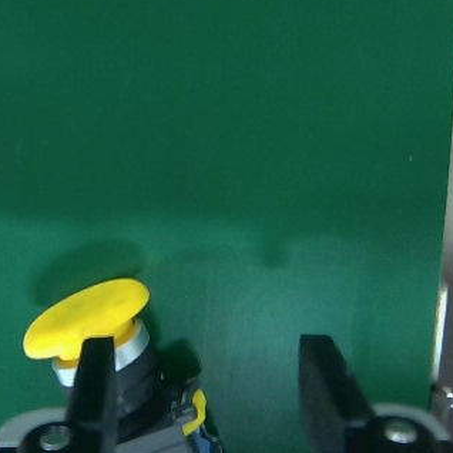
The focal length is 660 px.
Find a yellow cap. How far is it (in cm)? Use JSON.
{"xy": [101, 309], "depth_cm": 19.9}
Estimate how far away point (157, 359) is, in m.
0.206
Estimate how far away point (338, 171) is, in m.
0.199
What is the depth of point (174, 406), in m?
0.198
